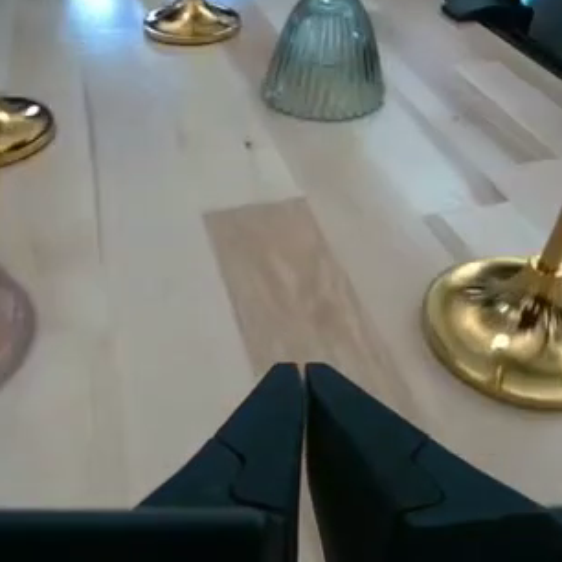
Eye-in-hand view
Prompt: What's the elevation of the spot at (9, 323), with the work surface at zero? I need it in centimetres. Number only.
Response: 0.0

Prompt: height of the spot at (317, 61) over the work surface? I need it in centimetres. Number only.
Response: 2.7

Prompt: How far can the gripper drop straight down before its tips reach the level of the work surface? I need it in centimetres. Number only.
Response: 7.2

